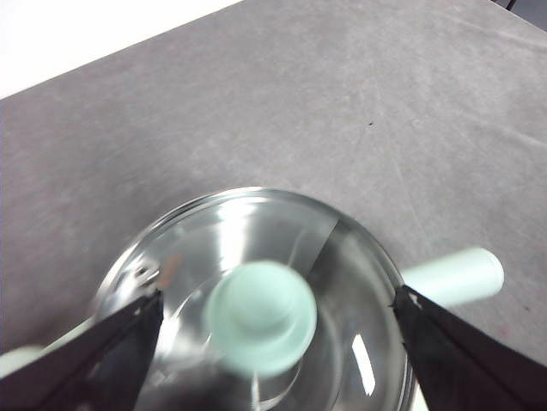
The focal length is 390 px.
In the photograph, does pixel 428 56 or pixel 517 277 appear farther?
pixel 428 56

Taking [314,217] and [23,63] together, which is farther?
[23,63]

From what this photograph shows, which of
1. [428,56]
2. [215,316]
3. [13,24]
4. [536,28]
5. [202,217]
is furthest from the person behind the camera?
[536,28]

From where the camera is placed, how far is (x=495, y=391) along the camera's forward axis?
0.238 ft

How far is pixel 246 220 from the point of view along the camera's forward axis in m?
0.230

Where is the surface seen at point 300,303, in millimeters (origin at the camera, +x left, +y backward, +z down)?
(-11, -164, 41)

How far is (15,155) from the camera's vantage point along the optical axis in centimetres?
40.9

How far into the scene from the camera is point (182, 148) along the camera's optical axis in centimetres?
42.9

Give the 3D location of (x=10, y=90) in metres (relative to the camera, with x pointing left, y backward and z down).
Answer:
(0.299, -0.450, -0.131)

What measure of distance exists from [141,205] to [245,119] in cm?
15.7

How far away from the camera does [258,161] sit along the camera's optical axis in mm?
428

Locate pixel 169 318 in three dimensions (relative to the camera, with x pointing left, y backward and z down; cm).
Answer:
(5.5, -21.0, 6.0)

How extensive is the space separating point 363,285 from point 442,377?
0.123 metres

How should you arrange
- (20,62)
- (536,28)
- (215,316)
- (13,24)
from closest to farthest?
(215,316), (13,24), (20,62), (536,28)

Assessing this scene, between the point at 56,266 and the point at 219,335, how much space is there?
0.253 metres

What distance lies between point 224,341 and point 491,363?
0.108 m

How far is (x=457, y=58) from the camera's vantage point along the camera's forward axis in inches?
21.69

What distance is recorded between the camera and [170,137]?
43.6 centimetres

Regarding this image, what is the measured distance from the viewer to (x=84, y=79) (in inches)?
18.64

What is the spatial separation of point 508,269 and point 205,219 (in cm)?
31.5

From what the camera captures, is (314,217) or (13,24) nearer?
(314,217)

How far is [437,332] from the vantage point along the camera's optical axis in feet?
0.302

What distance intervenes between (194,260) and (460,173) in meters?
0.343
